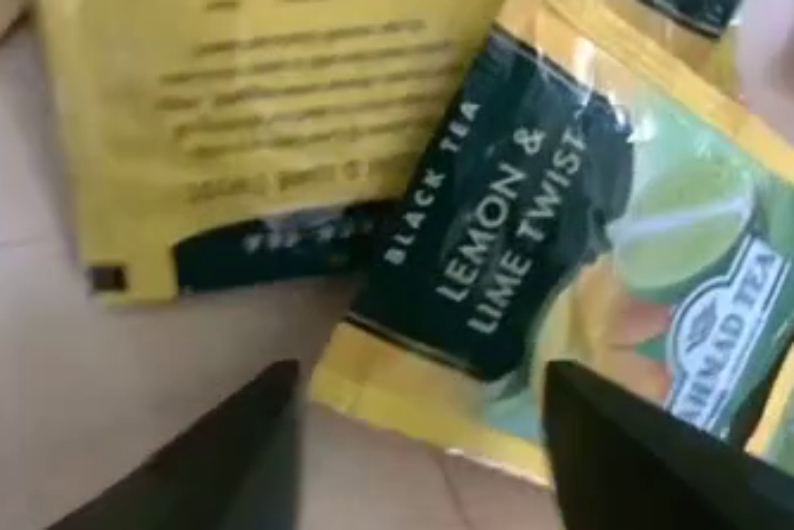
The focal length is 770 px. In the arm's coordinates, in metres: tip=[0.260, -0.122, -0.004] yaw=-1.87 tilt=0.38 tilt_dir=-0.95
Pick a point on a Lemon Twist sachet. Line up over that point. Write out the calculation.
Lemon Twist sachet: at (595, 255)
Going straight down, the gripper lands at: (440, 405)
Gap right in the picture: about 0.023 m
Gap up in the picture: about 0.022 m
Picture right, in the arm's axes = (cos(yaw), sin(yaw)) = (cos(-1.87), sin(-1.87)) = (-0.295, -0.956)
Picture up, in the arm's axes = (-sin(yaw), cos(yaw)) = (0.956, -0.295)
Move = gap right * picture right + gap up * picture up = 0.023 * (-0.295, -0.956) + 0.022 * (0.956, -0.295) = (0.014, -0.028) m
Goal = tip + move = (0.260, -0.122) + (0.014, -0.028) = (0.274, -0.150) m
Length of the move = sqrt(0.014^2 + (-0.028)^2) = 0.031 m
Lined up before the move (within 0.02 m)? 0.031 >= 0.02, so no
